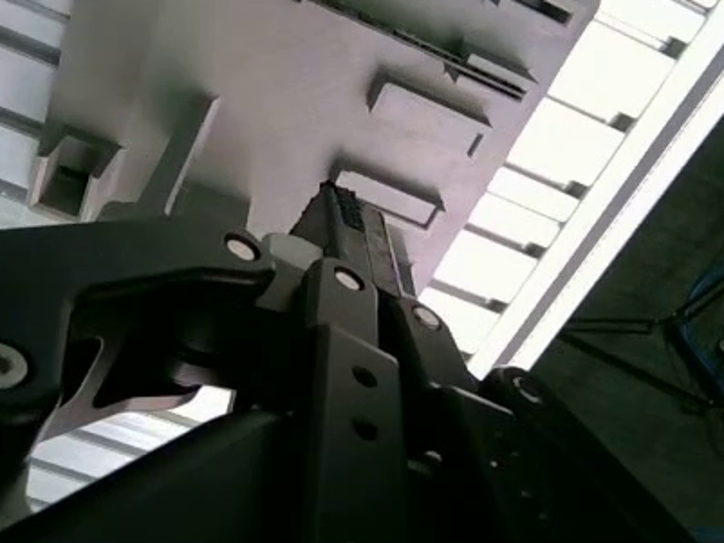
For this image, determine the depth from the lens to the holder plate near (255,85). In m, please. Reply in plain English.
The holder plate near (255,85) sits 0.338 meters from the camera.

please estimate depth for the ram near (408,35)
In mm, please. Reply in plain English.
Seen from the camera, the ram near (408,35) lies at a depth of 329 millimeters.

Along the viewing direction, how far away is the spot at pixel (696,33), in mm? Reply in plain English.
In camera coordinates, the spot at pixel (696,33) has a depth of 347 millimeters.

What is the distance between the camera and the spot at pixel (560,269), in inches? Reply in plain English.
The distance from the camera to the spot at pixel (560,269) is 16.2 inches.

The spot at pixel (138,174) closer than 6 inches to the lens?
No

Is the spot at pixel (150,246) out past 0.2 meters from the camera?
No

